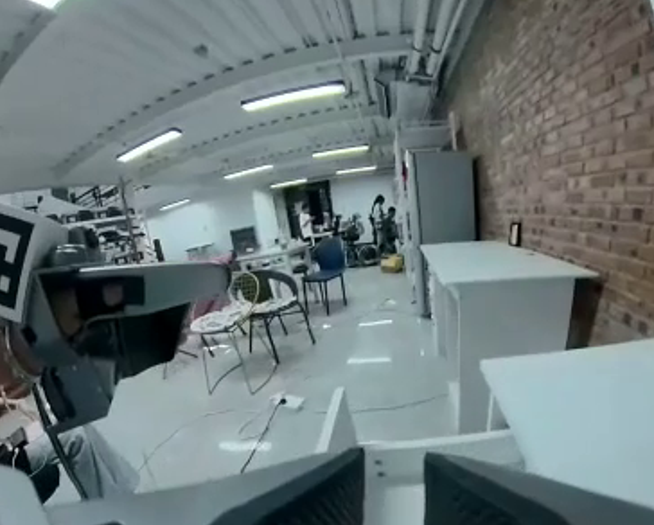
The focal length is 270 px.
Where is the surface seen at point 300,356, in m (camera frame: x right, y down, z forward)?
(-0.233, 0.756, 2.172)

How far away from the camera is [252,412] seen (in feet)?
5.09

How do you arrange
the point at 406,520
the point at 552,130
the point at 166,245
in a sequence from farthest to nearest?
the point at 166,245 → the point at 552,130 → the point at 406,520

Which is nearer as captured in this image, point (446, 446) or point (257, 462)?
point (446, 446)

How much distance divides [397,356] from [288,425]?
0.91 metres

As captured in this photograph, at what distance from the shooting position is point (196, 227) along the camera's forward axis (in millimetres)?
6072

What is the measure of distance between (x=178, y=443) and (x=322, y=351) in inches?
48.69

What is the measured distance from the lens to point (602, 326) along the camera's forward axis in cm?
67.9

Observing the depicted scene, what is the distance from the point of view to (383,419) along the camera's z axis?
4.078 feet

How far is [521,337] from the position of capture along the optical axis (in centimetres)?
83.0

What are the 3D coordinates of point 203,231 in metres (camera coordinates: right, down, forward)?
(-2.650, -0.722, 6.035)

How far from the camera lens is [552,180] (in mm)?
1042

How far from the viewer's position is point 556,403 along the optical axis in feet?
0.71

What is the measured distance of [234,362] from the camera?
2312 mm

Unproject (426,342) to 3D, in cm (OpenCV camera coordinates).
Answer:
(76.3, 61.4, 195.0)

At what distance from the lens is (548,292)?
77.8 centimetres

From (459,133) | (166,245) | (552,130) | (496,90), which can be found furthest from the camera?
(166,245)

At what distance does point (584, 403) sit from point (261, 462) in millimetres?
1392

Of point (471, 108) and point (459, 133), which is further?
point (459, 133)

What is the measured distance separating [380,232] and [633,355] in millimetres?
4914

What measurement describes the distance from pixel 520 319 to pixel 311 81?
3.71m

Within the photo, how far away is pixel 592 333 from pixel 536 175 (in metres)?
0.90
